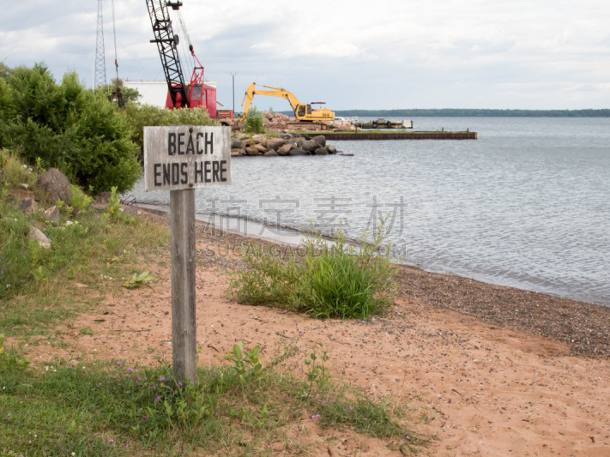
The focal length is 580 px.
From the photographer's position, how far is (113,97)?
2188 inches

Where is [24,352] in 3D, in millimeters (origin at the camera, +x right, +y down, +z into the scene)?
(-2350, 1042, 4834)

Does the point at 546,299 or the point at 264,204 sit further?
the point at 264,204

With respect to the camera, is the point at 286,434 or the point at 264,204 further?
the point at 264,204

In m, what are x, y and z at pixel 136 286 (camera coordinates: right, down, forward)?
(-2.13, 0.74, 7.32)

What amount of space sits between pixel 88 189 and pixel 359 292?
319 inches

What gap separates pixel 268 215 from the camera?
19126mm

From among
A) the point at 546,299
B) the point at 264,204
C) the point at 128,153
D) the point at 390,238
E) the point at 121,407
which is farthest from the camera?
the point at 264,204

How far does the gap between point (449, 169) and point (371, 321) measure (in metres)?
37.6

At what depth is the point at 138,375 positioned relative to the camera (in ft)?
14.2

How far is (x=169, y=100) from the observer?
199 ft

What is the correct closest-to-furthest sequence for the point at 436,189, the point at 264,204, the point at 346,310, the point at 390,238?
the point at 346,310, the point at 390,238, the point at 264,204, the point at 436,189

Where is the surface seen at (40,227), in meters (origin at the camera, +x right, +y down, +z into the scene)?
(-3.84, -0.01, 8.39)

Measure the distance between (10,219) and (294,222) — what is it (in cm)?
1075

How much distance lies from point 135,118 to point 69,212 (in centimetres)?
2158

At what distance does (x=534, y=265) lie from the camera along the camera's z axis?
13191 mm

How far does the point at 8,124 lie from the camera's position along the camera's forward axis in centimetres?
1168

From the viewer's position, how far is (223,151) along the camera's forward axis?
4.18 meters

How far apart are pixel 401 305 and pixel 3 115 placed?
904 cm

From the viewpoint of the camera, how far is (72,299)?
6.49 meters

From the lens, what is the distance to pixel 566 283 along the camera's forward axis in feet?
38.2

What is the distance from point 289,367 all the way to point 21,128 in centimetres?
903

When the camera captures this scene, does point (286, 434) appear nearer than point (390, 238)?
Yes
